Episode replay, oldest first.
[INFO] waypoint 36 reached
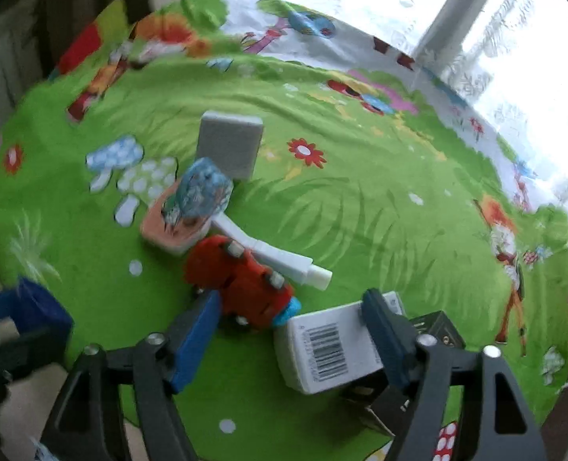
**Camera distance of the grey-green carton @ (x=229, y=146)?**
5.8 inches.

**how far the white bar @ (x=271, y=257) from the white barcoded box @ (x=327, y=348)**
2.6 inches.

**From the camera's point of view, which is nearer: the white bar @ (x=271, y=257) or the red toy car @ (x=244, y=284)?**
The red toy car.

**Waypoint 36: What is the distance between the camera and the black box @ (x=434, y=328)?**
4.9 inches.

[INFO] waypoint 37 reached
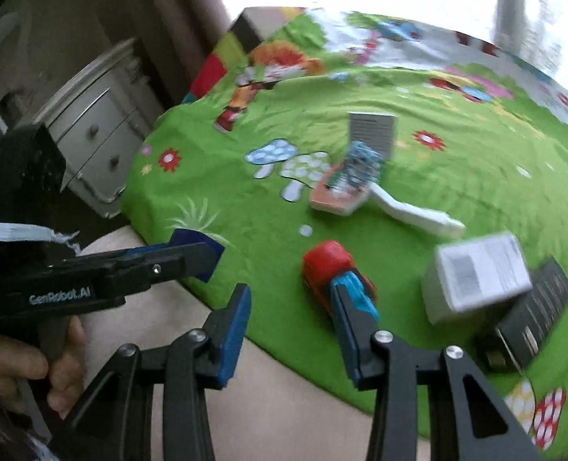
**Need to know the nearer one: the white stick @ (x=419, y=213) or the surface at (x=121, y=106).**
The white stick @ (x=419, y=213).

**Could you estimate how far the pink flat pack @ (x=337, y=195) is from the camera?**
7.3 inches.

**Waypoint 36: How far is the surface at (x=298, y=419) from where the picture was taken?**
4.6 inches.

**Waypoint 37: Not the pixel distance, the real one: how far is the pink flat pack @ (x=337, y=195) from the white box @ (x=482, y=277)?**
4.8 inches.

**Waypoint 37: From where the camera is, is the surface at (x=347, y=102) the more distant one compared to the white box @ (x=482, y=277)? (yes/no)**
Yes.

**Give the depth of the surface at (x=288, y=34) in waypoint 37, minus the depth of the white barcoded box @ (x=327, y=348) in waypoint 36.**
9.0 inches.

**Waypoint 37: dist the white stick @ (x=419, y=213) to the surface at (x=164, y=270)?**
6.9 inches.

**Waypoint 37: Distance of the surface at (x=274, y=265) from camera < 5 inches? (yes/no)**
No.

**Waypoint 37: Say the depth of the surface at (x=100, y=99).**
16.3 inches.

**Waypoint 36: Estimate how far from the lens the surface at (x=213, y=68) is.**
9.3 inches.

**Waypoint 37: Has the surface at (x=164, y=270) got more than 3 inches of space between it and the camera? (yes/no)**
Yes.

